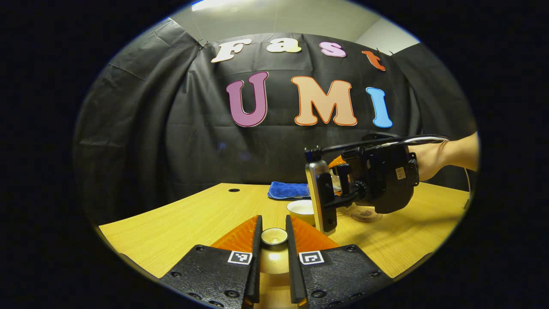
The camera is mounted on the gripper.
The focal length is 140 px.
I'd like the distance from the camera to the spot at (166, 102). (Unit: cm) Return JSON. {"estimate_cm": 50.1}
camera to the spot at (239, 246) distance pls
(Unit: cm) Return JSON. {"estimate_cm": 7.5}
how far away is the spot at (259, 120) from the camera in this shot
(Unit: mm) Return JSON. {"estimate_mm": 642}
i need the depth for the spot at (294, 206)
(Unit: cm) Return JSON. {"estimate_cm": 27.2}
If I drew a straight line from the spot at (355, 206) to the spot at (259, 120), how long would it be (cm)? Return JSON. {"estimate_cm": 57.4}
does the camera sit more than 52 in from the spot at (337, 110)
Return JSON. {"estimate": false}
